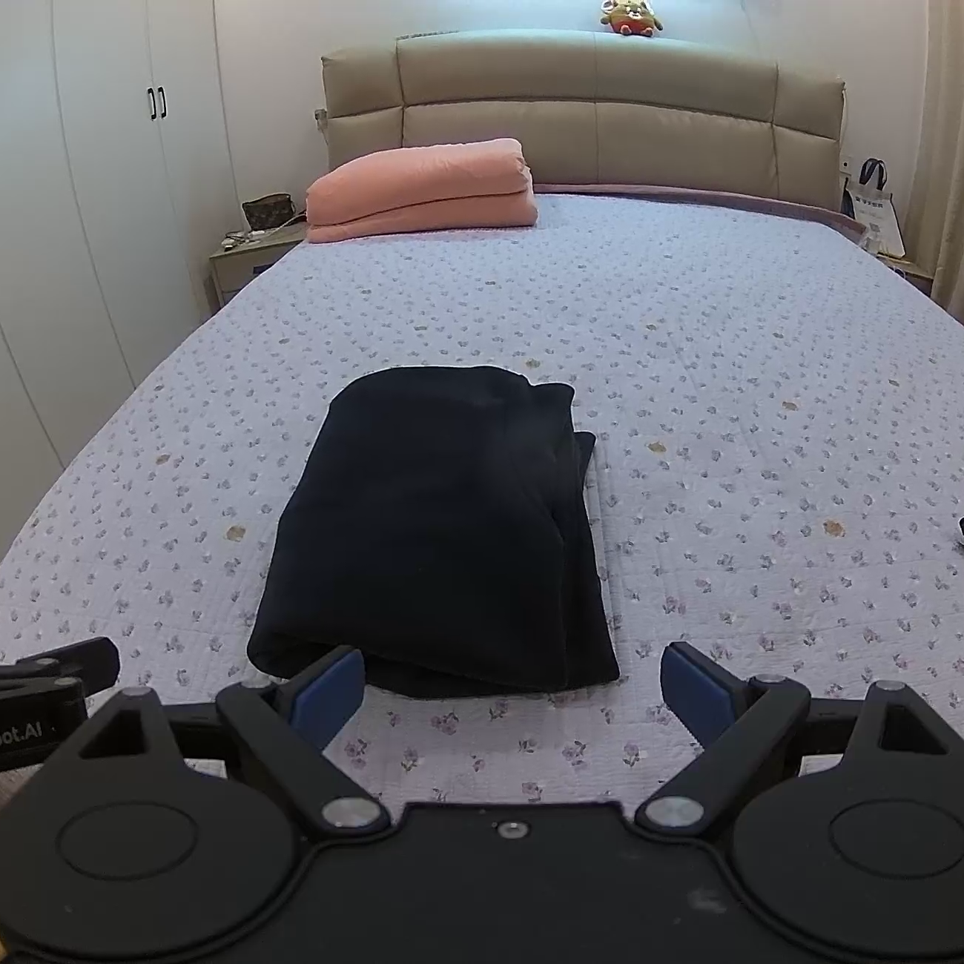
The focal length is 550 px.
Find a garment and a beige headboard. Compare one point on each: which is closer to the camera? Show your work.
Garment: at (433, 543), depth ≈ 37.0 cm
Beige headboard: at (598, 108), depth ≈ 149.6 cm
Depths: 37.0 < 149.6
Closer: garment
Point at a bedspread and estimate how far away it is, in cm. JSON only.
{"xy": [799, 426], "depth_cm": 59.6}
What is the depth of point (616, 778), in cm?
31.4
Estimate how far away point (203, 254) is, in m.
1.716
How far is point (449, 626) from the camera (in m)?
0.336
